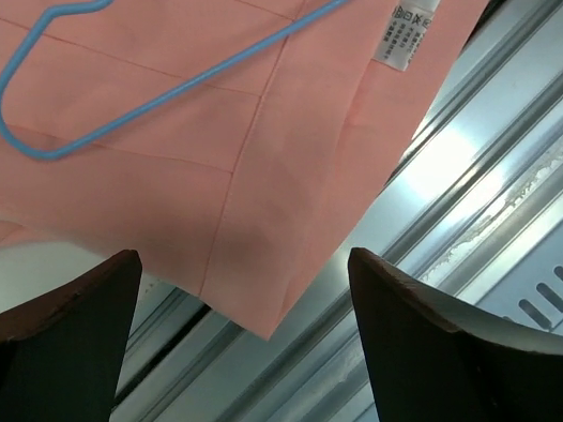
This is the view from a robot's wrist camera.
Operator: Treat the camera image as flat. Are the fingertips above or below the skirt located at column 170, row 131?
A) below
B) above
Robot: A
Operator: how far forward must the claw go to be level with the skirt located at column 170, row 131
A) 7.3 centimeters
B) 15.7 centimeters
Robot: A
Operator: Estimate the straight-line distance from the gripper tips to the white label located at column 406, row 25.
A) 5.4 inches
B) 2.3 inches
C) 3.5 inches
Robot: A
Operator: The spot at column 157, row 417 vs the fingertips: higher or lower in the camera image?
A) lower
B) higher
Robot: A
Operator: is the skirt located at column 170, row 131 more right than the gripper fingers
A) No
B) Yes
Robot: A
